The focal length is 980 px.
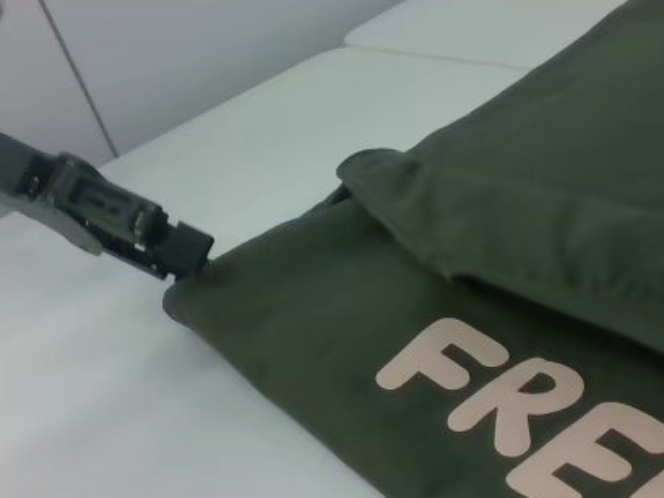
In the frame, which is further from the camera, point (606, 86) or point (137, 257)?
point (606, 86)

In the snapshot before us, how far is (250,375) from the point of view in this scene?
0.44m

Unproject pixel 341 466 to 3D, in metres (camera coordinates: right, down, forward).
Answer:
(0.004, 0.082, 0.371)

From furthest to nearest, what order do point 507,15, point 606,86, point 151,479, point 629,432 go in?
point 507,15
point 606,86
point 151,479
point 629,432

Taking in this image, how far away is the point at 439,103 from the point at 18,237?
1.057 feet

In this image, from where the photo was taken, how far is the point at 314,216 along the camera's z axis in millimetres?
534

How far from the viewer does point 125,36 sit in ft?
2.76

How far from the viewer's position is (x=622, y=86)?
0.58 metres

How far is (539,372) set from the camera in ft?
1.23

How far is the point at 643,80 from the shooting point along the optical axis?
1.899 ft

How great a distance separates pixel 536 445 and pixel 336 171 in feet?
0.88

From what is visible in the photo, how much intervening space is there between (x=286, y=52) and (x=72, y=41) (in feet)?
0.65

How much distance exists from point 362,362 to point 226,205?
0.25 meters

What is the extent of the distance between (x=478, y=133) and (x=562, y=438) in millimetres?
286

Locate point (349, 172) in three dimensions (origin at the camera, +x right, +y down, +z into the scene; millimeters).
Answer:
(10, -44, 565)

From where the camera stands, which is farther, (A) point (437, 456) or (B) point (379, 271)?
(B) point (379, 271)

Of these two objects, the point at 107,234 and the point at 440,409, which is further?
the point at 107,234

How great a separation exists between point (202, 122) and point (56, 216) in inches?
13.91

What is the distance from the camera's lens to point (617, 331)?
38.0 cm

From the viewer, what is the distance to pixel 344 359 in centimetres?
42.3

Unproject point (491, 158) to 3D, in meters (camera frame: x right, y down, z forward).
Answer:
(0.089, -0.051, 0.554)

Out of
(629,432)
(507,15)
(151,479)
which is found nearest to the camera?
(629,432)

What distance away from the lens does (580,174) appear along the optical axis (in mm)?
504
